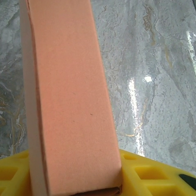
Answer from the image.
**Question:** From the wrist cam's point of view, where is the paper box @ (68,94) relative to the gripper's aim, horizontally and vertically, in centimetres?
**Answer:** left 0.4, then up 4.4

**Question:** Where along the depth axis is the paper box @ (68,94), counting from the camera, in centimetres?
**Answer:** 6.8

